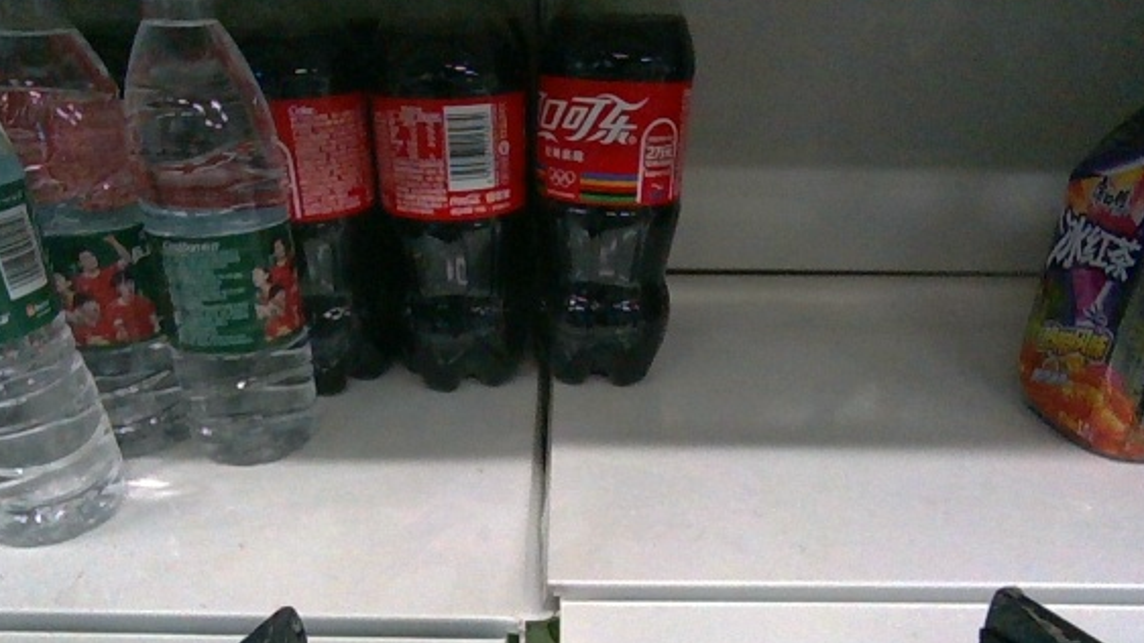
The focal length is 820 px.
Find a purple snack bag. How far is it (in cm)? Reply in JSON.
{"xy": [1118, 283], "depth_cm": 36.6}
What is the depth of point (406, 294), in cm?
44.4
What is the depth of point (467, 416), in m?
0.445
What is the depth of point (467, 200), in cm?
40.6
